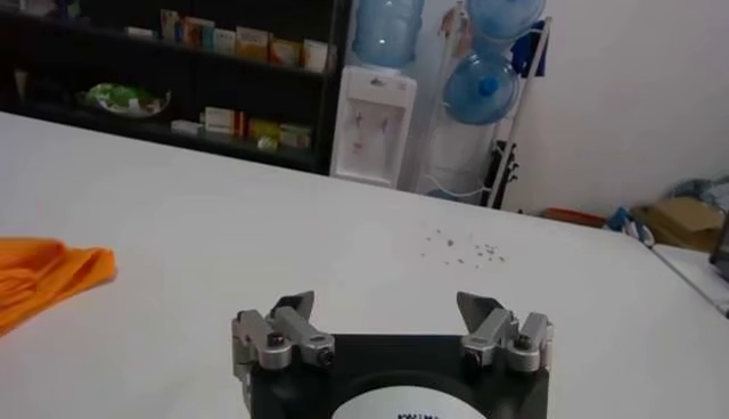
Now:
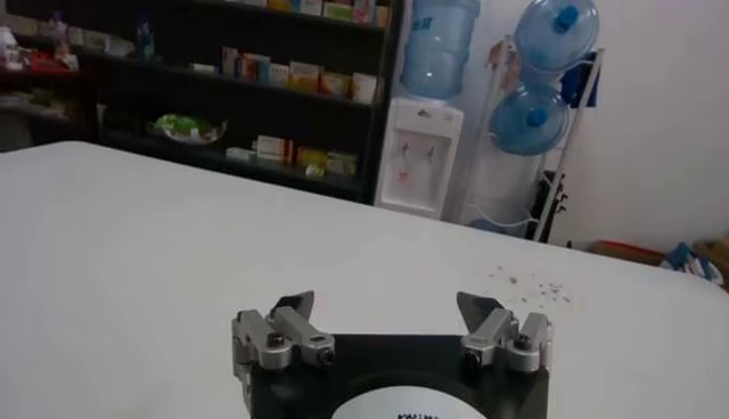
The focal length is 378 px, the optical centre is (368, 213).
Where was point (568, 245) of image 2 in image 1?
[522, 212]
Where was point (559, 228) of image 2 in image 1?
[511, 196]
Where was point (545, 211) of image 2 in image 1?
[496, 180]
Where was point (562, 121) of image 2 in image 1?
[512, 89]
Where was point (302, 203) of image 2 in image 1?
[241, 172]
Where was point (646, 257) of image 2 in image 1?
[590, 222]
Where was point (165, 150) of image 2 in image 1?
[102, 123]
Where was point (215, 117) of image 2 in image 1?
[157, 87]
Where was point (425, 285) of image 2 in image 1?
[364, 251]
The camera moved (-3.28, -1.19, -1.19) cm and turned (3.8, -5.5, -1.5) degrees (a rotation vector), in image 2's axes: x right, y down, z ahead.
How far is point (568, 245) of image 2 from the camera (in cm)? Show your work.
Match in image 1: (522, 212)
Lens distortion: small
Corrected for the turn = (522, 212) rotated by (-3.8, 5.5, 1.5) degrees = (566, 242)
Parallax in y = 242 − 245 = -3 px, too small to triangulate
Estimated depth ≈ 188.6 cm
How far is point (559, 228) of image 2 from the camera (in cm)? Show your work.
Match in image 1: (511, 196)
Lens distortion: small
Corrected for the turn = (511, 196) rotated by (-3.8, 5.5, 1.5) degrees = (554, 225)
Parallax in x = 554 − 559 = -5 px, too small to triangulate
Estimated depth ≈ 188.7 cm
